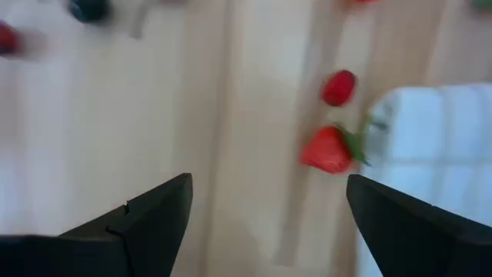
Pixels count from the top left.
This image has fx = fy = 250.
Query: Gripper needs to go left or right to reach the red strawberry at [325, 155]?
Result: right
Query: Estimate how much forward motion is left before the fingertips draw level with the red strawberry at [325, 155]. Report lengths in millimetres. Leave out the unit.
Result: 57
